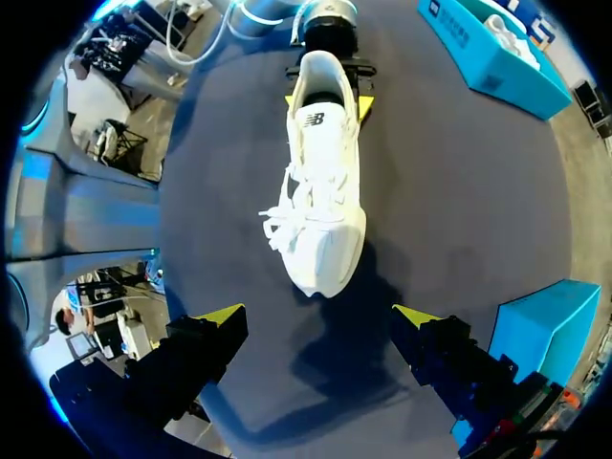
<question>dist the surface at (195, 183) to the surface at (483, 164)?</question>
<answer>0.500 metres</answer>
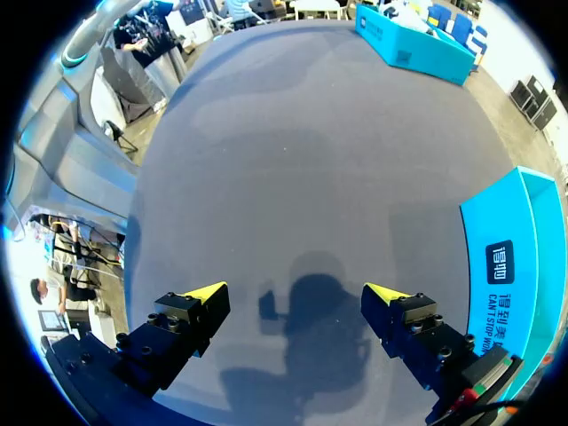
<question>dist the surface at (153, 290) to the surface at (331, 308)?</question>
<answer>0.295 metres</answer>
